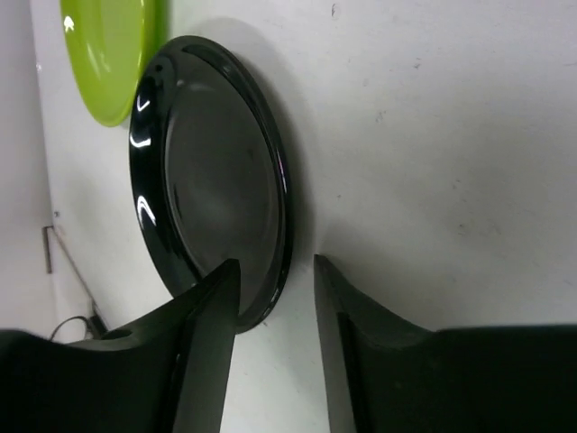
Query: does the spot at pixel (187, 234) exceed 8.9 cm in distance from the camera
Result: Yes.
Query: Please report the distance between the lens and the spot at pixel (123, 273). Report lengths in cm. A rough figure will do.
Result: 34 cm, roughly.
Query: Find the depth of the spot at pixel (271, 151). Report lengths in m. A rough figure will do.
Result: I'd say 0.14 m.
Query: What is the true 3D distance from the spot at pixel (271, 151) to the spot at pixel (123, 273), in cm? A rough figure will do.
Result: Close to 27 cm.
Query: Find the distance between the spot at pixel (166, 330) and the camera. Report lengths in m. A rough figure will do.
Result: Roughly 0.08 m.
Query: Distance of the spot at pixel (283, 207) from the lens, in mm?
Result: Roughly 136 mm from the viewpoint.
